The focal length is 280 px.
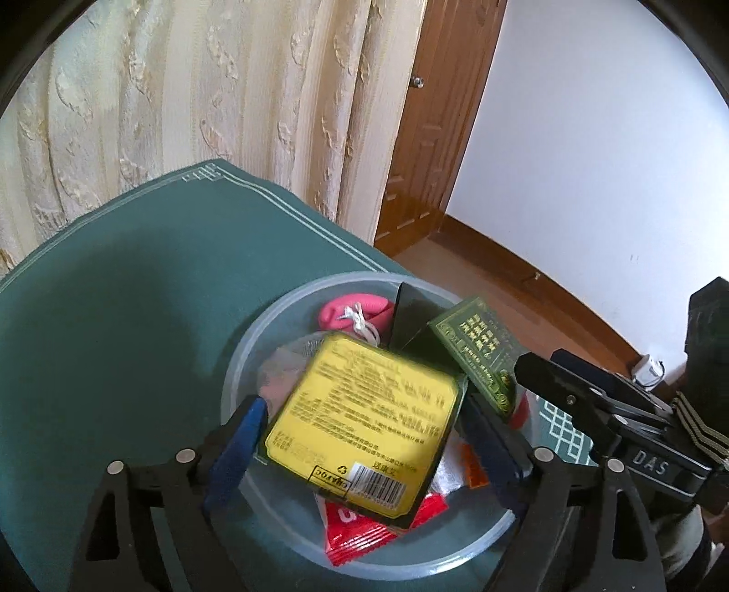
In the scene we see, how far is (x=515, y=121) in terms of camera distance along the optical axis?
1.12 meters

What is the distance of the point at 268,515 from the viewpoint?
0.11 m

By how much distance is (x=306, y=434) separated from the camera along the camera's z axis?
0.10 meters

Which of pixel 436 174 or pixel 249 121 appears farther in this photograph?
pixel 436 174

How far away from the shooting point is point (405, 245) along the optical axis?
158.7 cm

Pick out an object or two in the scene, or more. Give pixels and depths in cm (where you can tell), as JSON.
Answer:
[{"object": "pink toy", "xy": [351, 312], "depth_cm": 18.0}, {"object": "red packet", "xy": [360, 523], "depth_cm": 10.1}, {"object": "dark green box", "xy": [479, 351], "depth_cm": 13.7}, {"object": "clear plastic bowl", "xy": [256, 346]}, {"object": "black pouch", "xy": [409, 314], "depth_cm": 20.1}, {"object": "yellow-backed box", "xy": [364, 413], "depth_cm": 10.2}]

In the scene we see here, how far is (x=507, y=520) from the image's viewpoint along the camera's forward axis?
5.01 inches

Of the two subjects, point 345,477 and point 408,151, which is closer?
point 345,477

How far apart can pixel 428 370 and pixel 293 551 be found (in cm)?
13.8

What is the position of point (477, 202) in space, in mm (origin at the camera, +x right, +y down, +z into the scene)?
(704, -741, 1566)

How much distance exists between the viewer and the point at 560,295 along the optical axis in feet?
4.98

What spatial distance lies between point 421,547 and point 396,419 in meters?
0.10

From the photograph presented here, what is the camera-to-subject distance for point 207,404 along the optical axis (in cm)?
17.1

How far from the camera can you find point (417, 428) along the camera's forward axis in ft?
0.33

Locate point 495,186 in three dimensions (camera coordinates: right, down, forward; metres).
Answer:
(0.787, -0.806, 1.430)

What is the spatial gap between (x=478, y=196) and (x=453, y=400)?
177.4 centimetres

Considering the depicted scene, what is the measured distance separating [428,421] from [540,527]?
0.210 ft

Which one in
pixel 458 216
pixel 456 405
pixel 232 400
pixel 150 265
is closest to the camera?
pixel 456 405
